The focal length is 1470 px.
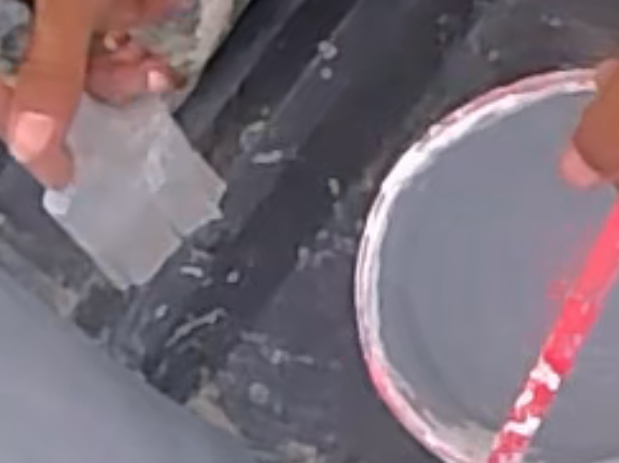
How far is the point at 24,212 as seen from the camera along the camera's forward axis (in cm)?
104.2

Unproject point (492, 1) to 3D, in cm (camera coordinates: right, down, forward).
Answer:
(12.7, -16.0, 102.3)

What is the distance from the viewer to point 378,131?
1.01 meters

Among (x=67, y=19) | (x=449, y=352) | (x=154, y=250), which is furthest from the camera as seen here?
(x=449, y=352)

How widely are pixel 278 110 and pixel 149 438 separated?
37.5 cm

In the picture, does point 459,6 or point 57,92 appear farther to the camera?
point 459,6

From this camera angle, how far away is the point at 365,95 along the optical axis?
1008mm

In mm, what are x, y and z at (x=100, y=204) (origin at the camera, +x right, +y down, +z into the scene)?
(-83, -11, 583)

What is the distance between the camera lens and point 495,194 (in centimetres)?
87.7

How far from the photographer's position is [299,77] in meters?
1.00

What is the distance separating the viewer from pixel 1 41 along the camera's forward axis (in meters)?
0.49

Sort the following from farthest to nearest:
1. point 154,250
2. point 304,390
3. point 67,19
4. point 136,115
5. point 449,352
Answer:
point 304,390
point 449,352
point 154,250
point 136,115
point 67,19

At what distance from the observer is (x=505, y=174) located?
87.9 cm

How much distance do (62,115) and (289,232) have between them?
1.700ft

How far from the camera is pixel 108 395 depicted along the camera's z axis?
126.0 cm

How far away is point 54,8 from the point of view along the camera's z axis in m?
0.48

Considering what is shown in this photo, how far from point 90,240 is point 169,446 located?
673 mm

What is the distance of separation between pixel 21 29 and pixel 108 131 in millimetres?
78

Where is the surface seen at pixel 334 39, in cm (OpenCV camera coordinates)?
(1.7, -13.2, 100.9)

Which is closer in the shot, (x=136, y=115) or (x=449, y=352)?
(x=136, y=115)

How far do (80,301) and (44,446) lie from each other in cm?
25.8

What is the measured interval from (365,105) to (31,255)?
0.851 ft

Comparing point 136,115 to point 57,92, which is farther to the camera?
point 136,115
